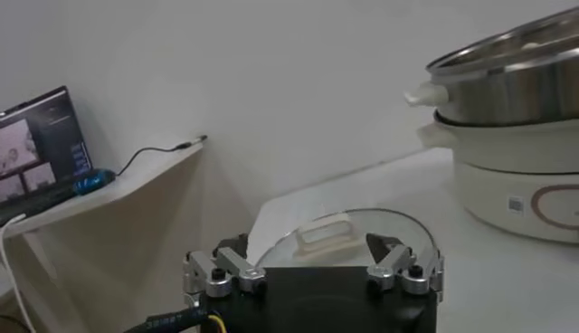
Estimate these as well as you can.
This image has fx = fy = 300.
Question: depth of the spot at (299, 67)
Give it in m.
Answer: 0.697

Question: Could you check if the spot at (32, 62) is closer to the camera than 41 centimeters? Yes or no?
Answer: no

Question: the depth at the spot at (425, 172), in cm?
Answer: 61.1

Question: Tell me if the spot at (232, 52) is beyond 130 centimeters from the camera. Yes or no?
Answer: no

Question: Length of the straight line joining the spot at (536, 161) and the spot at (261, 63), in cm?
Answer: 56.9

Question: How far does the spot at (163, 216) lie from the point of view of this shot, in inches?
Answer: 33.6

